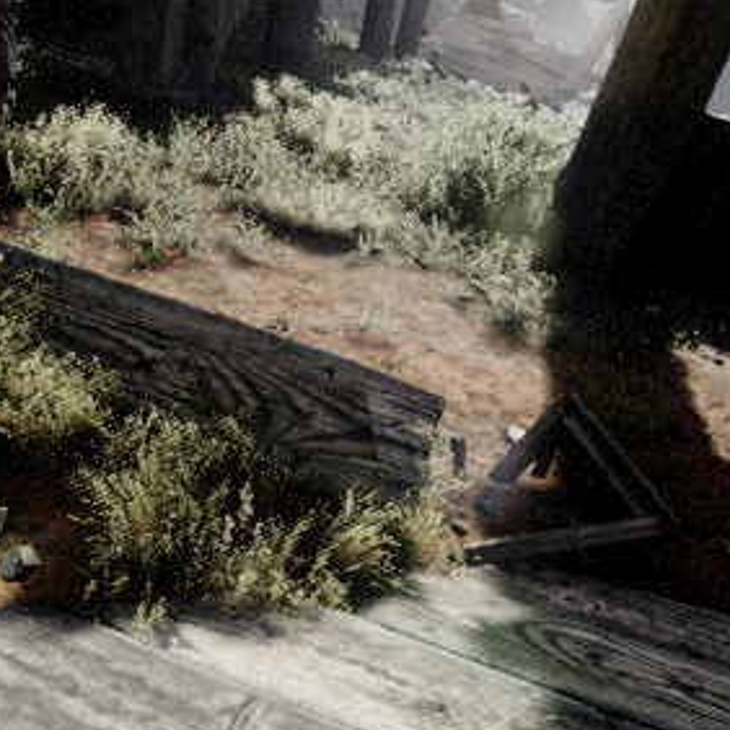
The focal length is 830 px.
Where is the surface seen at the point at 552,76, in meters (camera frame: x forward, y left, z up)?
(23.17, -5.53, 8.41)

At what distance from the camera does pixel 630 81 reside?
4777mm

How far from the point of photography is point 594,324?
438 centimetres

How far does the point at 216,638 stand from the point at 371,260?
2.88 m

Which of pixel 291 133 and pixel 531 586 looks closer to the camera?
pixel 531 586

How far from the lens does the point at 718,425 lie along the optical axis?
141 inches

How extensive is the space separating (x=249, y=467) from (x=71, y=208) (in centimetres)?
220

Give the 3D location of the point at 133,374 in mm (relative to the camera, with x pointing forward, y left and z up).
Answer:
(2523, 635, -20)

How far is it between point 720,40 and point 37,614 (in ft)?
13.9

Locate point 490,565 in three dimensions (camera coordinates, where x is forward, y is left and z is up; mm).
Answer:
(2335, -369, -563)

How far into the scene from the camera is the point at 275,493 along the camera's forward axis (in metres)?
2.34

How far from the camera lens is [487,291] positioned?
4238 mm

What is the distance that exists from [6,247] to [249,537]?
1.22m

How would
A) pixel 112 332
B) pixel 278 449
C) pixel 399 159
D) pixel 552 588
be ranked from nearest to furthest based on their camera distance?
pixel 552 588 → pixel 278 449 → pixel 112 332 → pixel 399 159

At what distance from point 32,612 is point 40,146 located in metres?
2.74

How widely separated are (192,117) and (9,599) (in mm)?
4180

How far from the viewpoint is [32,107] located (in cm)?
449

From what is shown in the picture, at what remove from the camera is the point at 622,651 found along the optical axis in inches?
69.1

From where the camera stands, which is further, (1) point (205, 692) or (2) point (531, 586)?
(2) point (531, 586)

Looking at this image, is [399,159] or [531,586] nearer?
[531,586]

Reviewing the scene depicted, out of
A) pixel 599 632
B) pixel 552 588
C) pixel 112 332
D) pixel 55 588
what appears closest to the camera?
pixel 599 632

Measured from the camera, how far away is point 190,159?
15.4ft

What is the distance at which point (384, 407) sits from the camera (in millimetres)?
2307
